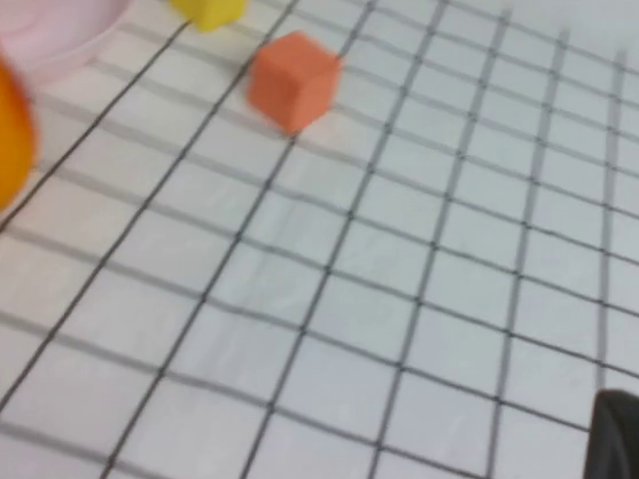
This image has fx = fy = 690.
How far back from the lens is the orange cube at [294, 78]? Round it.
Around 35 cm.

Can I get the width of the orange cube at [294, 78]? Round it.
Around 5 cm.

